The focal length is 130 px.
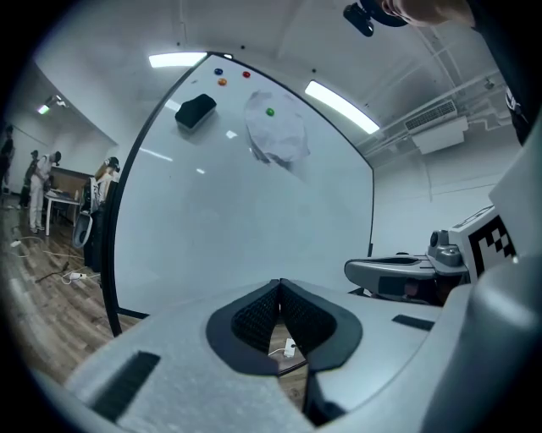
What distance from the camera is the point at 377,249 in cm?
162.0

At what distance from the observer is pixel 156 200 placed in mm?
227

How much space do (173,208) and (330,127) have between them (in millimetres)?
713

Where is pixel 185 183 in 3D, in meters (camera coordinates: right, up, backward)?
(-0.213, 0.079, -0.260)

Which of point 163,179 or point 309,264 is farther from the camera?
point 309,264

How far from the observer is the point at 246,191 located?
1.103 ft

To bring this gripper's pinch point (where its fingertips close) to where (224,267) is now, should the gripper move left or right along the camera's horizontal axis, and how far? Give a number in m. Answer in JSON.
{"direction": "left", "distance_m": 0.140}

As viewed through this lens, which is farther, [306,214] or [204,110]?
[306,214]

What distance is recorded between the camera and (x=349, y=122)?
1485 millimetres

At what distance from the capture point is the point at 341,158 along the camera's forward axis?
1.836ft

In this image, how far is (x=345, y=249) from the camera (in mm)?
571

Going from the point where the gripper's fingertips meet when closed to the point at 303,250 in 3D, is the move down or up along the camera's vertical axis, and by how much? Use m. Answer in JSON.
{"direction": "down", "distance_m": 0.063}

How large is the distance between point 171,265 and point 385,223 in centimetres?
236.6

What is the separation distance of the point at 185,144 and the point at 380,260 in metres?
0.45

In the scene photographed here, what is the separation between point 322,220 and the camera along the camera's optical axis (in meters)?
0.48

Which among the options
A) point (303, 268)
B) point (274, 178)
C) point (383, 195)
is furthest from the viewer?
point (383, 195)

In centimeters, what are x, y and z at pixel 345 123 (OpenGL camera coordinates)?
(106.1, 142.5, -155.1)

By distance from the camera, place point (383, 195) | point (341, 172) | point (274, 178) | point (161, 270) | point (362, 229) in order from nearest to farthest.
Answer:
point (161, 270) < point (274, 178) < point (341, 172) < point (362, 229) < point (383, 195)

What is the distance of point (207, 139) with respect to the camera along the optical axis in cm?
27.9

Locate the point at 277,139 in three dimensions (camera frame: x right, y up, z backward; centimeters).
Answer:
(0.4, 25.1, -37.3)

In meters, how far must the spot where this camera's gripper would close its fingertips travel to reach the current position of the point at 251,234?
0.24

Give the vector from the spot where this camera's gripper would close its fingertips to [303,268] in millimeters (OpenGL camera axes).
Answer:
(91, -130, -325)

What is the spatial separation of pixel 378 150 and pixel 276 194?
8.275 ft

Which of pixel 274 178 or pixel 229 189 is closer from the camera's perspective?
pixel 229 189

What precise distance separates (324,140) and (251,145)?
350 millimetres

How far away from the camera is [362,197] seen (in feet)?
2.21

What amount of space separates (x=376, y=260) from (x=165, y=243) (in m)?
0.40
